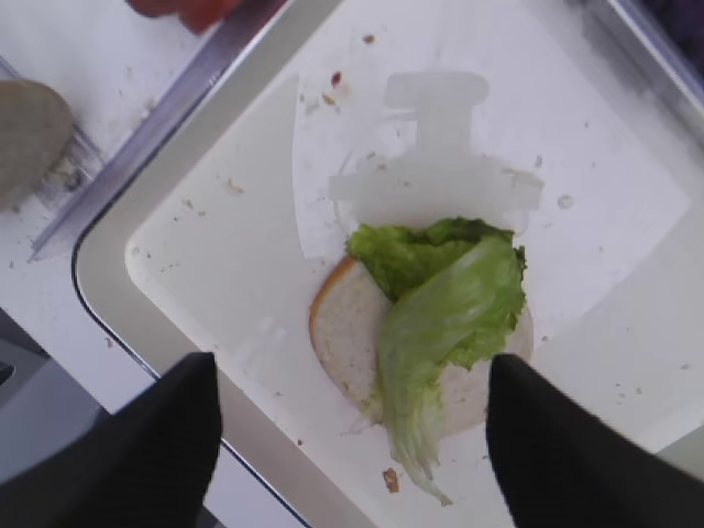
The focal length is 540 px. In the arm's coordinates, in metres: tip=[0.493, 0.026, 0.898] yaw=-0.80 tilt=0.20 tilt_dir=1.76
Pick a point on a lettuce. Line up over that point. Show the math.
Lettuce: pixel (451, 309)
Going straight down, the gripper lands at: (394, 266)
Error right in the image ≈ 0.023 m
Error up in the image ≈ -0.008 m
Image right, in the arm's axes = (cos(yaw), sin(yaw)) = (cos(-0.80), sin(-0.80)) = (0.697, -0.717)
Image up, in the arm's axes = (-sin(yaw), cos(yaw)) = (0.717, 0.697)
Move = error right · image right + error up · image up = 0.023 · (0.697, -0.717) + (-0.008) · (0.717, 0.697) = (0.010, -0.022) m
Target = tip + move = (0.493, 0.026) + (0.010, -0.022) = (0.503, 0.004) m
Length of the move = √(0.010² + (-0.022)²) = 0.024 m
Lined up before the move (within 0.02 m)? 0.024 ≥ 0.02, so no
